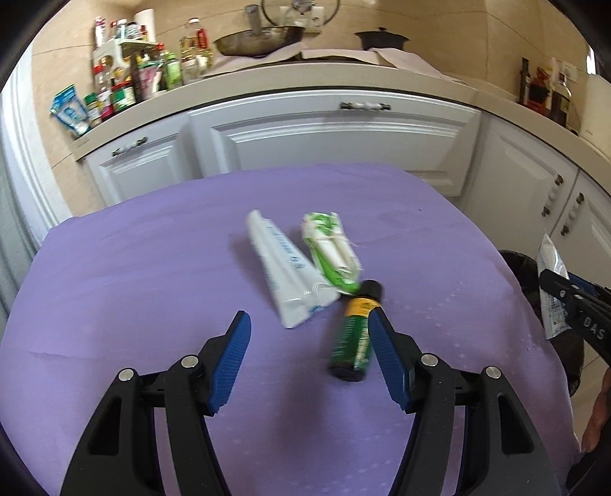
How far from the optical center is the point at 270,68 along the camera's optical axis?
1.251 feet

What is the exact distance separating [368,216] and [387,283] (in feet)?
0.301

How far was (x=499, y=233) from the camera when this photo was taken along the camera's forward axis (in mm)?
539

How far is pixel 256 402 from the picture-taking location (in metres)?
0.121

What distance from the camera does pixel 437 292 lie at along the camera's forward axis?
0.552 feet

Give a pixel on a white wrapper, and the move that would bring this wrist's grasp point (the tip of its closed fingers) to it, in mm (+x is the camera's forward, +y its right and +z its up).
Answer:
(283,275), offset (39, -18, 21)

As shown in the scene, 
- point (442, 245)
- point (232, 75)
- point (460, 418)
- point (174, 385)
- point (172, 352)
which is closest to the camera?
point (174, 385)

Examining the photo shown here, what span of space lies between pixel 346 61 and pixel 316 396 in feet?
2.196

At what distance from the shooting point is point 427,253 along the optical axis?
199mm

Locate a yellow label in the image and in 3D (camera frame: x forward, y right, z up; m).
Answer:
(361, 308), at (0.145, 0.033, -0.033)

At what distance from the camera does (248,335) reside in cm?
11.3

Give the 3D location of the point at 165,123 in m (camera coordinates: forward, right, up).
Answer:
(0.419, -0.346, 0.322)

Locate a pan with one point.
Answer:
[259, 40]

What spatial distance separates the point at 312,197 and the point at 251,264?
120 mm

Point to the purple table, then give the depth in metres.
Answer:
(133, 285), 0.191 metres

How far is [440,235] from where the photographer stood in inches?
8.51

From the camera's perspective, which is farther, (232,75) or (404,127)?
(404,127)

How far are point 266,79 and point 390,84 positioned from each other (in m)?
0.293

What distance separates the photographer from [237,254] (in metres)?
0.215

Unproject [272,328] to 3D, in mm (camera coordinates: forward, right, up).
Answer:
(159, -25, -51)

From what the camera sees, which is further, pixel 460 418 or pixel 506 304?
pixel 506 304
